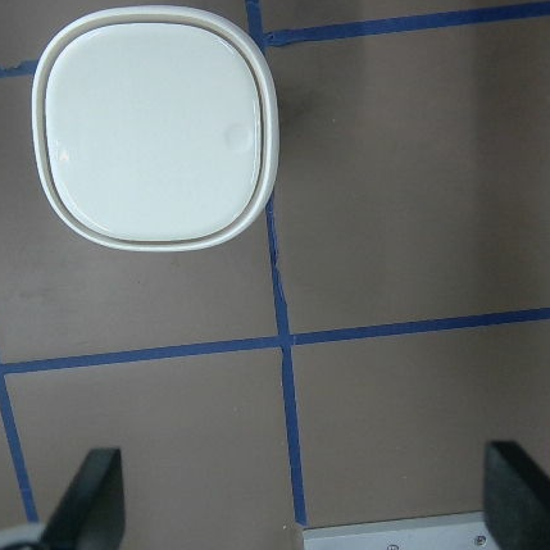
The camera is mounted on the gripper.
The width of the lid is 5.1 inches.
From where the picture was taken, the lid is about 12.3 inches away.
